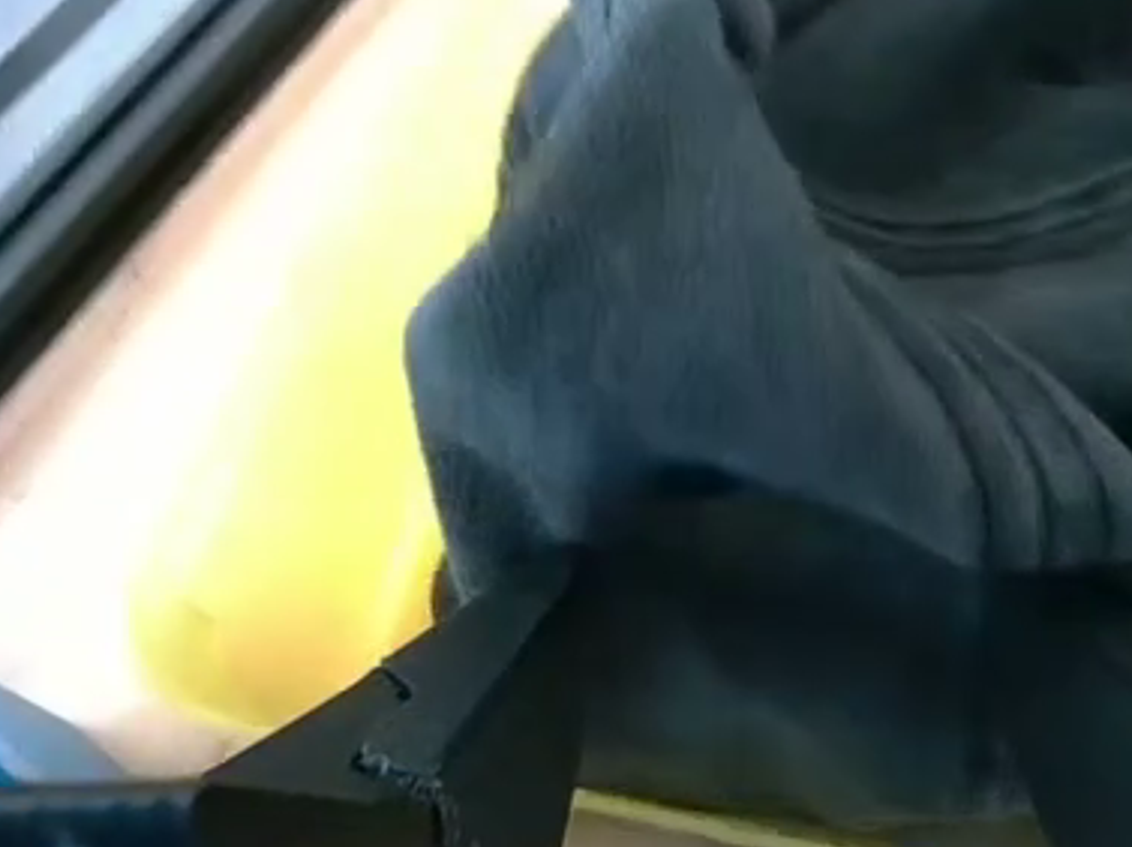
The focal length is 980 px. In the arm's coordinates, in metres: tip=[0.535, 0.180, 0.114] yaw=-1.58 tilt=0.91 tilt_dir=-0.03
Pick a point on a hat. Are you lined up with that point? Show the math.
Hat: at (737, 325)
Going straight down, the gripper lands at: (803, 593)
Error right in the picture ≈ -0.009 m
Error up in the picture ≈ 0.010 m
Picture right, in the arm's axes = (cos(yaw), sin(yaw)) = (cos(-1.58), sin(-1.58)) = (-0.009, -1.000)
Picture up, in the arm's axes = (-sin(yaw), cos(yaw)) = (1.000, -0.009)
Move = error right × picture right + error up × picture up = -0.009 × (-0.009, -1.000) + 0.010 × (1.000, -0.009) = (0.010, 0.009) m
Target = tip + move = (0.535, 0.180) + (0.010, 0.009) = (0.545, 0.189) m
Length of the move = √(0.010² + 0.009²) = 0.013 m
Lined up (within 0.02 m)? 0.013 < 0.02, so yes
